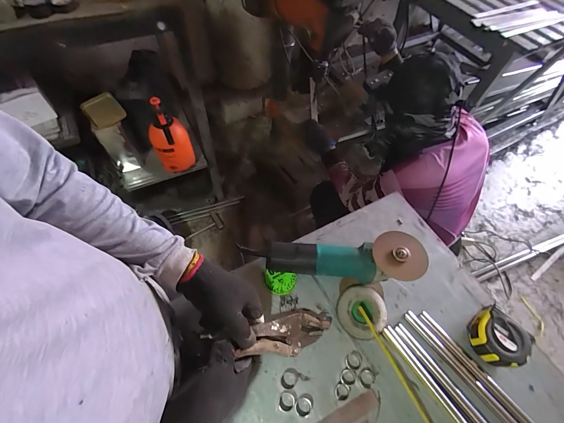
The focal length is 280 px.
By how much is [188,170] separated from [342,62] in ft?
5.439

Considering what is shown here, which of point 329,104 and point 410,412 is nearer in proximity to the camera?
point 410,412

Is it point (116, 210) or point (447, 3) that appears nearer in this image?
point (116, 210)

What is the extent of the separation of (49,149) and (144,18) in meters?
0.628

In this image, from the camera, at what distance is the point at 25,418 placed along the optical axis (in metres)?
0.184

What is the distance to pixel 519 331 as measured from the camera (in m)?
0.476

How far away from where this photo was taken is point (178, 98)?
4.692ft

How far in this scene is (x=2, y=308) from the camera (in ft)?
0.610

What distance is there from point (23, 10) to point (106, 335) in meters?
0.843

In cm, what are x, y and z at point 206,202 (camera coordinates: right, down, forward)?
(-43.5, -5.1, 161.5)

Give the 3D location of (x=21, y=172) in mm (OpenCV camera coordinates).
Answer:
(-295, -45, 319)

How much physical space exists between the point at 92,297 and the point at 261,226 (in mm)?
1407

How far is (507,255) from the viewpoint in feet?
5.121

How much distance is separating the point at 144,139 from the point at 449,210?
121.0 centimetres

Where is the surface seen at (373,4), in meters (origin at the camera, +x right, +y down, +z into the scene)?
(0.403, -0.911, 1.244)

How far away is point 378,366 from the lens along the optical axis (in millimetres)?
479

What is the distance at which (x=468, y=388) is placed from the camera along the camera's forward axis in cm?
47.0

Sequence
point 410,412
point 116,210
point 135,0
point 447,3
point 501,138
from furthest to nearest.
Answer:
point 501,138, point 447,3, point 135,0, point 410,412, point 116,210

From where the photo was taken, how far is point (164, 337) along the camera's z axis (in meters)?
0.366

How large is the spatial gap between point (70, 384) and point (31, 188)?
0.228m

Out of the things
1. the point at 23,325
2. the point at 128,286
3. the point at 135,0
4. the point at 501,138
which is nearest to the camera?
the point at 23,325

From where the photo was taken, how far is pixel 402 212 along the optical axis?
2.088 feet

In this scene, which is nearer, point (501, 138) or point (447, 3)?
point (447, 3)
